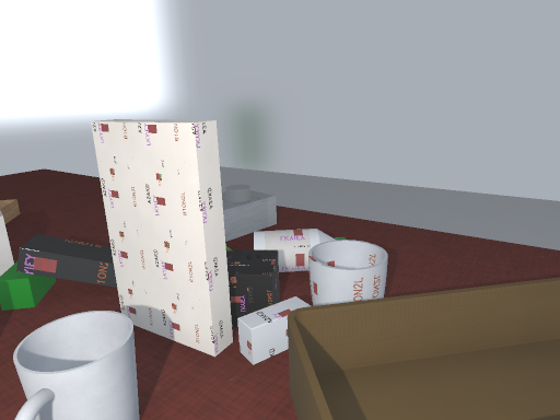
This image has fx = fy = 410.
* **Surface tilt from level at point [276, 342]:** 90°
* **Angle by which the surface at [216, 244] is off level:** 90°
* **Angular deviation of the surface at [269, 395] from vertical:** 90°
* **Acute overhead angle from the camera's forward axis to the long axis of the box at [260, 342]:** 56°
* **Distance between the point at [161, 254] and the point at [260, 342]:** 12.7 cm
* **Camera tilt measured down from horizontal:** 16°
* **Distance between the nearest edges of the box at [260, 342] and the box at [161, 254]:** 1.6 cm
